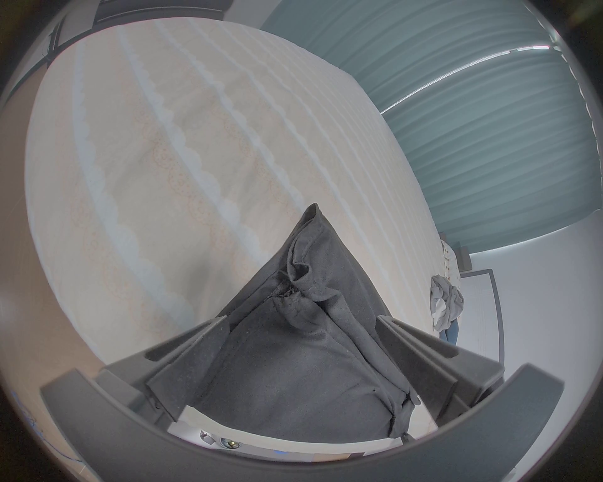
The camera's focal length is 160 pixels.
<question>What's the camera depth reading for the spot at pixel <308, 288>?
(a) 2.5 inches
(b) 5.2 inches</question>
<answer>b</answer>
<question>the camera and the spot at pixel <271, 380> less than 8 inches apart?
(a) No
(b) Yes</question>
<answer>b</answer>
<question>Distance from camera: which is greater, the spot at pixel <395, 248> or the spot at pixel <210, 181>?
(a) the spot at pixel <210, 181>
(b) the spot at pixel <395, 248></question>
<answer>b</answer>
